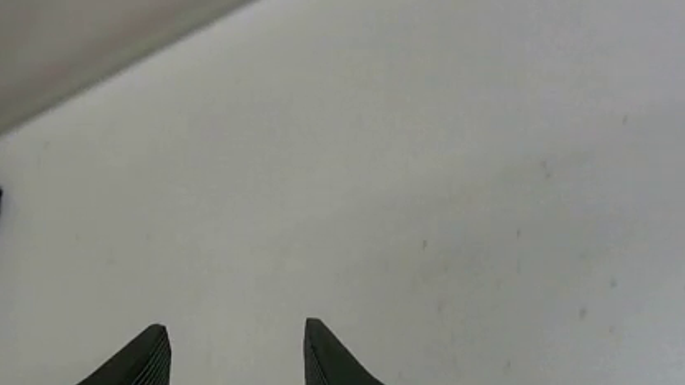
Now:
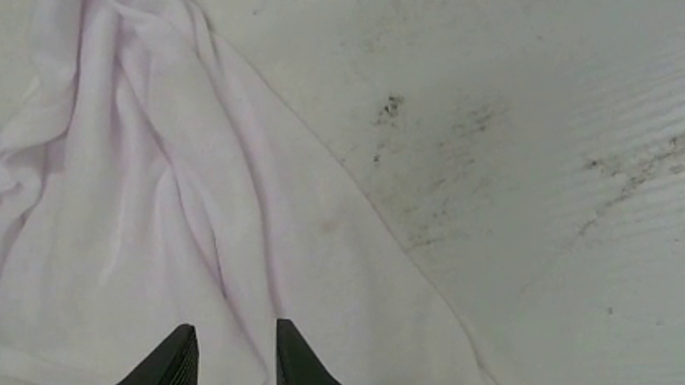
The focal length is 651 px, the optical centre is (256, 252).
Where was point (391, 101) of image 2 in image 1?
out of view
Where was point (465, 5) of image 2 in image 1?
out of view
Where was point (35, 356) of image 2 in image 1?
out of view
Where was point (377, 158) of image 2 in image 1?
out of view
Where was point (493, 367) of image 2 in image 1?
out of view
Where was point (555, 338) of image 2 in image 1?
out of view
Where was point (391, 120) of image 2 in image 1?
out of view
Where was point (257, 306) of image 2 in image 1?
out of view
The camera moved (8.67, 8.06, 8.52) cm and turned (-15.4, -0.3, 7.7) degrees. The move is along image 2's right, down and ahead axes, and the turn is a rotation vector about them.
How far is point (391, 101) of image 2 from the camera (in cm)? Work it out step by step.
Match in image 1: out of view, so can't triangulate
Depth ~ 22.1 cm
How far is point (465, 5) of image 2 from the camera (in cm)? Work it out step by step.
Match in image 1: out of view, so can't triangulate
Depth ~ 20.8 cm
